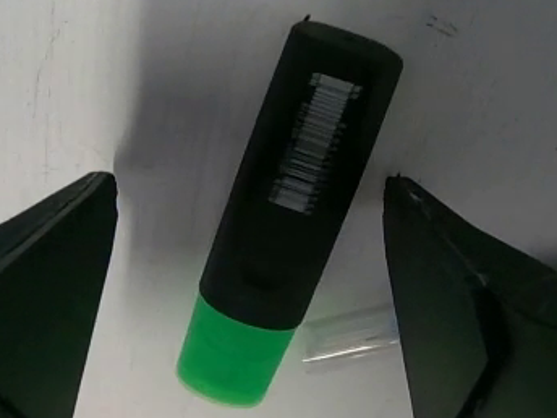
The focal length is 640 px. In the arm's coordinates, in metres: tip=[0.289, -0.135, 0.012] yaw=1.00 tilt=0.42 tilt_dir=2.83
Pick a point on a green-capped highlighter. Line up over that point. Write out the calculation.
Green-capped highlighter: pixel (319, 120)
Where the gripper would land: (246, 189)
Gap right in the image ≈ 0.017 m
Gap up in the image ≈ 0.023 m
Image right, in the arm's axes = (cos(yaw), sin(yaw)) = (cos(1.00), sin(1.00)) = (0.540, 0.841)
Image up, in the arm's axes = (-sin(yaw), cos(yaw)) = (-0.841, 0.540)
Move = gap right × image right + gap up × image up = 0.017 × (0.540, 0.841) + 0.023 × (-0.841, 0.540) = (-0.010, 0.027) m
New position = tip + move = (0.289, -0.135) + (-0.010, 0.027) = (0.279, -0.108) m
Distance to move = √((-0.010)² + 0.027²) = 0.029 m
Lined up already (within 0.02 m)? 0.029 ≥ 0.02, so no
